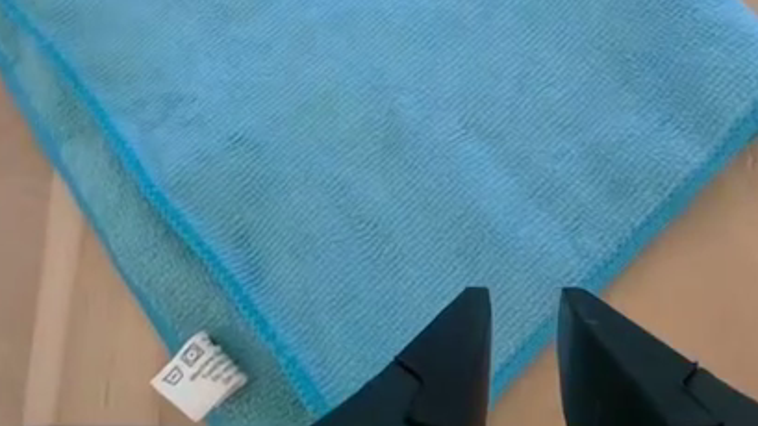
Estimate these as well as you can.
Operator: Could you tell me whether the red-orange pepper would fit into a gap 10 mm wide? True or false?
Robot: This photo doesn't show any red-orange pepper.
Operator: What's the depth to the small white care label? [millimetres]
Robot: Roughly 181 mm.
